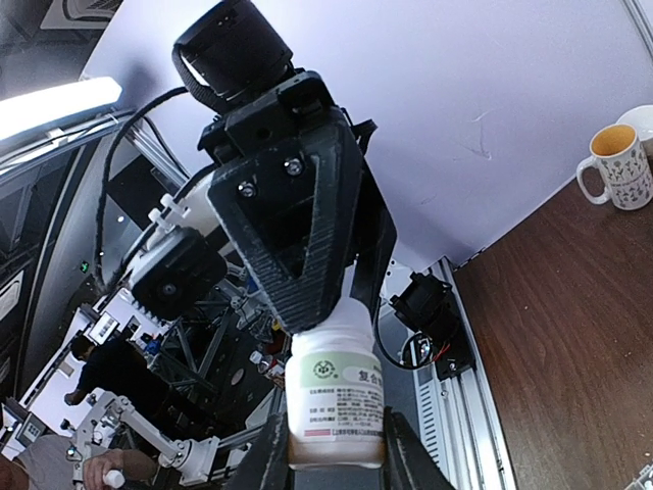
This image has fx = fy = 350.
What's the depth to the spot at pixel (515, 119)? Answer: Around 0.605 m
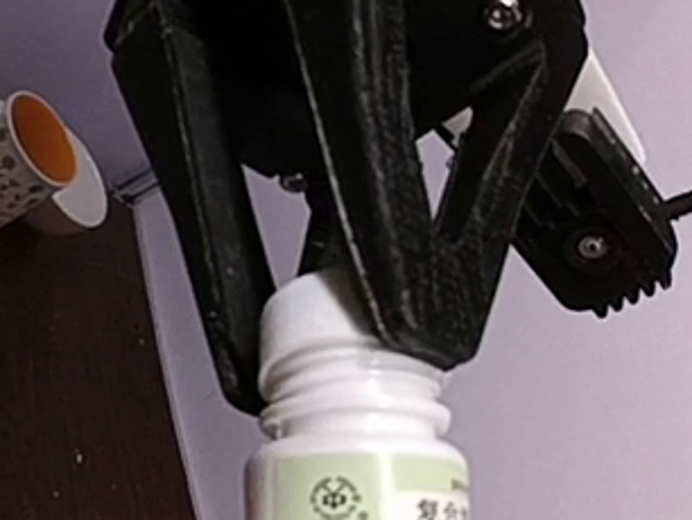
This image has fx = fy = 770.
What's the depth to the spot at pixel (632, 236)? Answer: Around 0.182 m
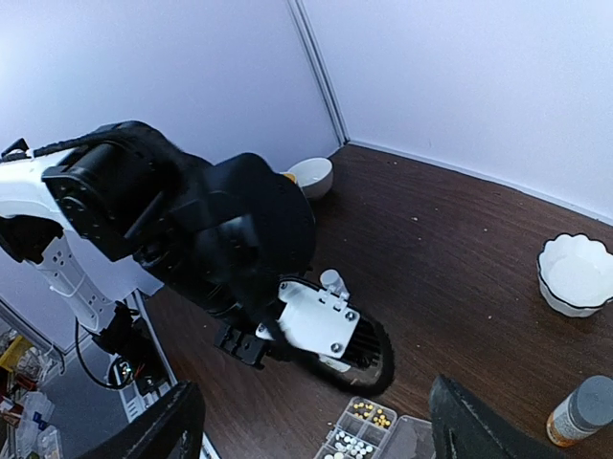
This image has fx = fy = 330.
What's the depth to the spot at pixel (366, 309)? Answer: Around 0.495 m
